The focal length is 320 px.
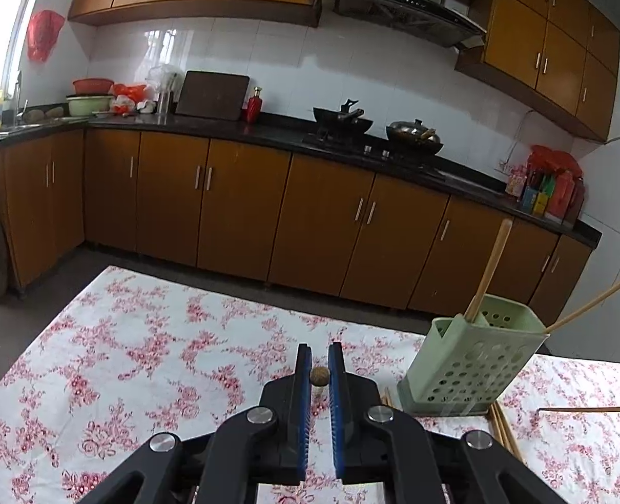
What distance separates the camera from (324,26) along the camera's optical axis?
4.971 feet

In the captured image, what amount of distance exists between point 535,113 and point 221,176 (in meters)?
2.043

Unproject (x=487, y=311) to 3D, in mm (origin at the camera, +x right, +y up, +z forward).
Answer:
(198, -64, 309)

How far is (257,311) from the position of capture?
41.8 cm

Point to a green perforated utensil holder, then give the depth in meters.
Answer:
[468, 356], 0.267 meters

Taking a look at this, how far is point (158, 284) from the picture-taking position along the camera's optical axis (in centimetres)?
41.8

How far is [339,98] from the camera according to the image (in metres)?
1.692

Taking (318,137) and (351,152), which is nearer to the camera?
(351,152)

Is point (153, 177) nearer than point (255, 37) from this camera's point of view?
Yes

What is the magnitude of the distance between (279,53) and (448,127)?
1106 mm

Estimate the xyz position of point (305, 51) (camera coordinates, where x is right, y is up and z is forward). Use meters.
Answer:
(-0.038, 1.178, 1.582)

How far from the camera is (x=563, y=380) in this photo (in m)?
0.405

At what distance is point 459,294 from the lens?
1.551m

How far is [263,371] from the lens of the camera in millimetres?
326

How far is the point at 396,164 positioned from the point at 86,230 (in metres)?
1.695

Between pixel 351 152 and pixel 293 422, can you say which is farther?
pixel 351 152

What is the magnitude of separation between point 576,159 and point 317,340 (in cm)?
240.6

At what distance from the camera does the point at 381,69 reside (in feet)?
5.274
